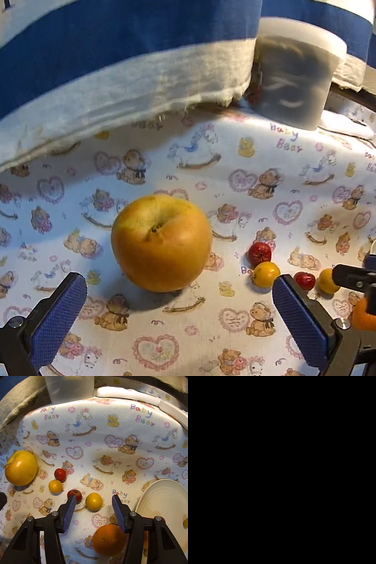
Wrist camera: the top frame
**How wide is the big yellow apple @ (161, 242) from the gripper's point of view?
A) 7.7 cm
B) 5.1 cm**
A)

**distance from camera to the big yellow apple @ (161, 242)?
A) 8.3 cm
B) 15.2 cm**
B)

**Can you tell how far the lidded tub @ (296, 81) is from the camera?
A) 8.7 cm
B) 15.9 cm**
B)

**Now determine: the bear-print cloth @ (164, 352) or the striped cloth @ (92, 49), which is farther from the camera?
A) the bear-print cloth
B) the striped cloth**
A)

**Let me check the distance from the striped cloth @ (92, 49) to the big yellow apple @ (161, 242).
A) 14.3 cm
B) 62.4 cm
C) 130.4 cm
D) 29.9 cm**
A)

